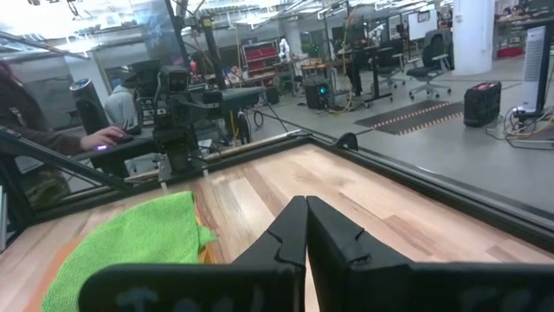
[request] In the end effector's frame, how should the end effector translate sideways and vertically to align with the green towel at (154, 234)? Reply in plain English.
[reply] Go 0.157 metres left and 0.145 metres down.
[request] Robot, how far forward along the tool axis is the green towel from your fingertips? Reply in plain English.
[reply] Approx. 0.180 metres.
